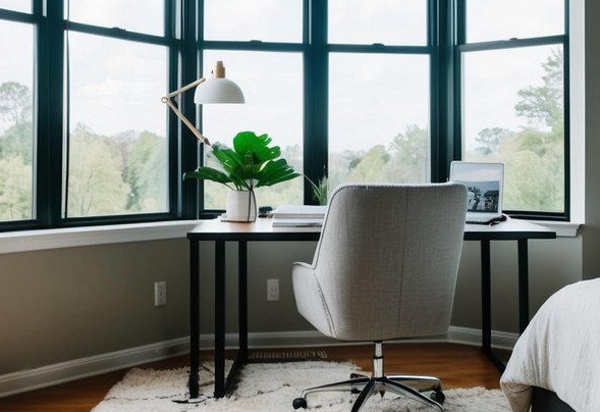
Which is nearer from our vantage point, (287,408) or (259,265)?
(287,408)

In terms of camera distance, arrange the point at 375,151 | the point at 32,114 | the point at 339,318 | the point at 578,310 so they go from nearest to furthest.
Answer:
the point at 578,310, the point at 339,318, the point at 32,114, the point at 375,151

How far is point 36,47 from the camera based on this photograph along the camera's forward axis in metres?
3.31

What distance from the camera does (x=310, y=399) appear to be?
118 inches

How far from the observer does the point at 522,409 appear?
2370mm

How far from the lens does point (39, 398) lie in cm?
310

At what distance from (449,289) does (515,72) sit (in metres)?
1.66

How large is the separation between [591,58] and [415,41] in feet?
3.24

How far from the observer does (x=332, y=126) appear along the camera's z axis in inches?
156

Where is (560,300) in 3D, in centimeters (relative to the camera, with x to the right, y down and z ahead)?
(78, 28, 217)

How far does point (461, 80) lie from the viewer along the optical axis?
3945 mm

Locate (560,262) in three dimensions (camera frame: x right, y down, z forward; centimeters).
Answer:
(129, 28, 357)

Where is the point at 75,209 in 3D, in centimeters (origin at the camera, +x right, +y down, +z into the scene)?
(-105, 1, 347)

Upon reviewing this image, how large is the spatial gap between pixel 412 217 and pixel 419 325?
0.40 m

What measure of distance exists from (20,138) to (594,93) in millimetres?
2650

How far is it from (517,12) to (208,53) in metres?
1.66

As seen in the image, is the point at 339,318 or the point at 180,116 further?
the point at 180,116

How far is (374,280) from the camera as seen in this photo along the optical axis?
252 cm

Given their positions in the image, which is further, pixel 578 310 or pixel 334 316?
pixel 334 316

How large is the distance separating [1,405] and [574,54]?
299 centimetres

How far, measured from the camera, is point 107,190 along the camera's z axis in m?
3.58

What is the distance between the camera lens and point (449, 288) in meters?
2.62

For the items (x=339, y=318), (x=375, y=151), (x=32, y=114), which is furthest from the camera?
(x=375, y=151)
